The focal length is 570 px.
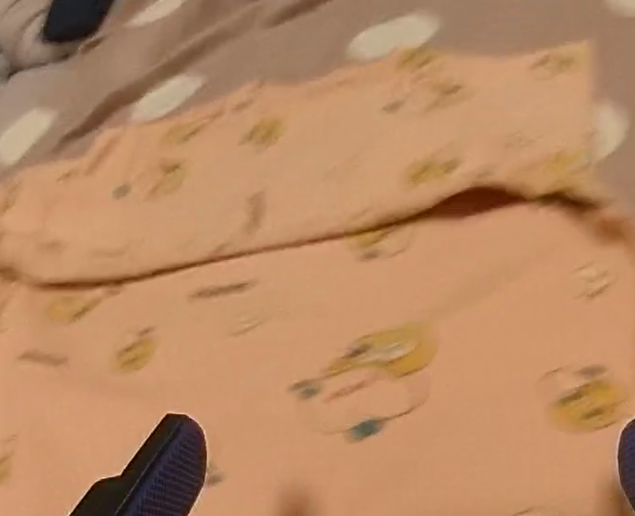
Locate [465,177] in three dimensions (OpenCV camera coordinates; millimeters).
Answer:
(62, -34, 233)

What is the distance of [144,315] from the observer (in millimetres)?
244

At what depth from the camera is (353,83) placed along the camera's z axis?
340mm

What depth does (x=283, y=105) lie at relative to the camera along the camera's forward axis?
351 millimetres

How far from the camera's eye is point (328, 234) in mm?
235

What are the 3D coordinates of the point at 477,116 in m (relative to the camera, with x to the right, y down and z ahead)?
(0.079, -0.072, 0.273)

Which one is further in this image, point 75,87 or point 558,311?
point 75,87

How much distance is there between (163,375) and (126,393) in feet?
0.06

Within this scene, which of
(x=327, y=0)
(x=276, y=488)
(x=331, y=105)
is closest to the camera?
(x=276, y=488)

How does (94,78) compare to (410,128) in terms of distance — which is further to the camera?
(94,78)

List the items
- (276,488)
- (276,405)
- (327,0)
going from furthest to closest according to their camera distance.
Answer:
(327,0), (276,405), (276,488)

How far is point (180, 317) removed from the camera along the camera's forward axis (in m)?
0.23

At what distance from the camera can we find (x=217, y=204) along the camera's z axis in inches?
11.38

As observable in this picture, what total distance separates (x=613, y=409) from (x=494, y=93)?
19.5 cm

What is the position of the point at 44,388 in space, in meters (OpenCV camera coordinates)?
(-0.124, 0.056, 0.230)

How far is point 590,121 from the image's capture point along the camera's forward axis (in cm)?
24.6

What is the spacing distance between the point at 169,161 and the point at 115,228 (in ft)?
0.20

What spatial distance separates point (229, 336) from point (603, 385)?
13.3 cm

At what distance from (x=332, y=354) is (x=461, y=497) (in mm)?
67

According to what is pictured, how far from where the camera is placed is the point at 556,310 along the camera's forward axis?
16.6 centimetres

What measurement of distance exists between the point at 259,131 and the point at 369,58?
0.313 ft

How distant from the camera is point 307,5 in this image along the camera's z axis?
1.526 feet
